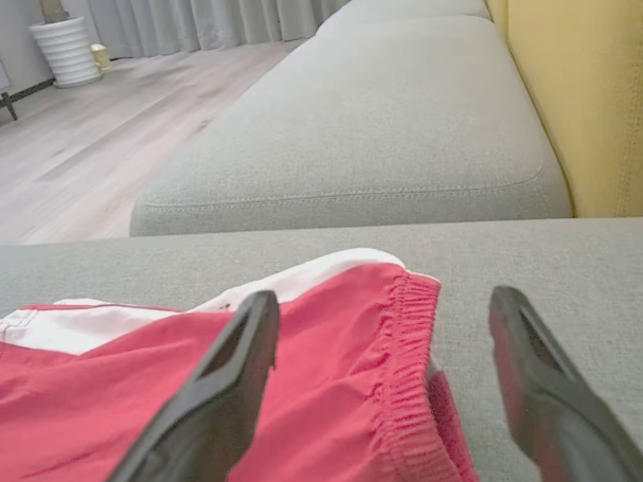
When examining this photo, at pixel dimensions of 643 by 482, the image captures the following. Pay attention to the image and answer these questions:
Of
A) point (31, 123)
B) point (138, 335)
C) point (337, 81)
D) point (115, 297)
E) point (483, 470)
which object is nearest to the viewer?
point (483, 470)

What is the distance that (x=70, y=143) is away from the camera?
90.18 inches

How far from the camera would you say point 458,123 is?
0.68 m

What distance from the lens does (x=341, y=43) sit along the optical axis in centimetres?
125.2

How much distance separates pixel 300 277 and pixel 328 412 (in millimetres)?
84

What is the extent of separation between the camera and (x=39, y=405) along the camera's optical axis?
0.893 feet

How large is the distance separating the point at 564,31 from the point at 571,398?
70.9 centimetres

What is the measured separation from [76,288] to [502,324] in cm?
40.6

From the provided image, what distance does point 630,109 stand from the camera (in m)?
0.46

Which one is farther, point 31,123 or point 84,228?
point 31,123

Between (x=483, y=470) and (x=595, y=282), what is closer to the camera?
(x=483, y=470)

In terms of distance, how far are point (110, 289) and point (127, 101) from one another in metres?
2.67

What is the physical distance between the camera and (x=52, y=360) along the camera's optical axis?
310mm

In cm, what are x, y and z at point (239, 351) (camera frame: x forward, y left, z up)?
(9.1, 1.4, -1.9)

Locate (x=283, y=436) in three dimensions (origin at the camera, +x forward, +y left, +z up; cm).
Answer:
(19.8, 1.4, -7.5)

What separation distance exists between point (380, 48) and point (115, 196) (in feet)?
3.19

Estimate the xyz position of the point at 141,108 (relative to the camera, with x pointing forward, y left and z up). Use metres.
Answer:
(2.660, 0.867, 0.641)

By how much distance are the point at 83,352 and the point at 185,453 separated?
0.875ft

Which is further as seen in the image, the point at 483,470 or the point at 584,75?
the point at 584,75

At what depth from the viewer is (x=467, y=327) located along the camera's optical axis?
0.29 meters

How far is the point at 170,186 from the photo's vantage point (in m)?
0.70

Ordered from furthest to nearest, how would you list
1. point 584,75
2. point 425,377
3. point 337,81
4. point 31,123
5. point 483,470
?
point 31,123
point 337,81
point 584,75
point 483,470
point 425,377

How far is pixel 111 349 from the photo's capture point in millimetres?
297
